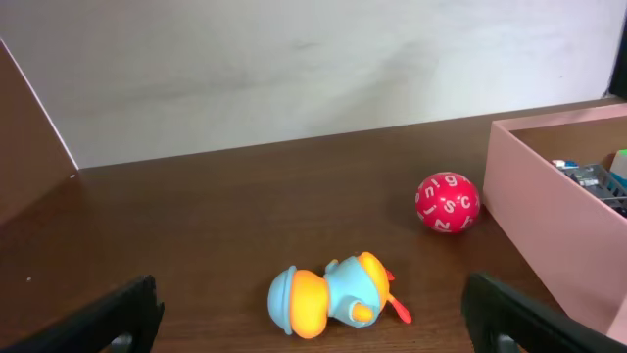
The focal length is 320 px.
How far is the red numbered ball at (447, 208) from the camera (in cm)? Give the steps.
Physical span ≈ 6.1 cm
Endpoints: (447, 173), (447, 231)
Span in the image = 231 - 173 = 58 px
Distance = focal length × physical span / span in the image = 320 × 6.1 / 58 = 33.7 cm
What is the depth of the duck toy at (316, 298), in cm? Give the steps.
Physical span ≈ 10.0 cm
Endpoints: (267, 306), (389, 287)
Span in the image = √((389 - 267)² + (306 - 287)²) = 123 px
Distance = focal length × physical span / span in the image = 320 × 10.0 / 123 = 26.0 cm
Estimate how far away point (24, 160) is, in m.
0.57
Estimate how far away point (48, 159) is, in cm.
61.8
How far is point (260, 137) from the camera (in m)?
0.64
